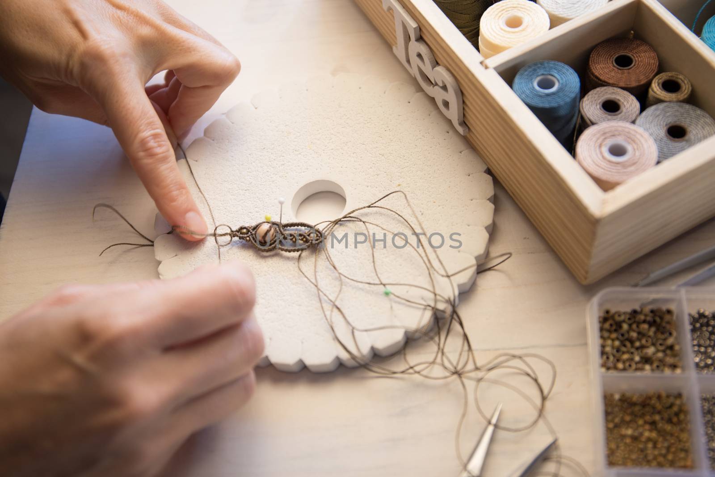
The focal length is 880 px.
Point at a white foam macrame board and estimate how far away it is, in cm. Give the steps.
Location: (357, 169)
Opposite edges: (191, 189), (489, 232)
Apparent size = sqrt((489 - 191)**2 + (232 - 189)**2) = 301 px
Real size ~ 14.7 cm
Distance = focal length * real size / apparent size = 880 * 14.7 / 301 = 43.0 cm
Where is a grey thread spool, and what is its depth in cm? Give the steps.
Location: (608, 107)
Opposite edges: (580, 108), (640, 103)
Apparent size = sqrt((640 - 580)**2 + (108 - 103)**2) = 60 px
Real size ~ 2.7 cm
Distance = focal length * real size / apparent size = 880 * 2.7 / 60 = 39.6 cm
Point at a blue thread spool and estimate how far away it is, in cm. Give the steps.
Location: (550, 96)
Opposite edges: (533, 63), (570, 148)
Apparent size = sqrt((570 - 533)**2 + (148 - 63)**2) = 93 px
Real size ~ 4.2 cm
Distance = focal length * real size / apparent size = 880 * 4.2 / 93 = 39.7 cm
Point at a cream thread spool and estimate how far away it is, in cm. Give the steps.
Location: (616, 152)
Opposite edges: (576, 155), (657, 149)
Apparent size = sqrt((657 - 576)**2 + (155 - 149)**2) = 81 px
Real size ~ 3.5 cm
Distance = focal length * real size / apparent size = 880 * 3.5 / 81 = 38.0 cm
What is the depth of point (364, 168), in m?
0.435
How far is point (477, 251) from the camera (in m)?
0.403
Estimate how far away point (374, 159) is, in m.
0.437
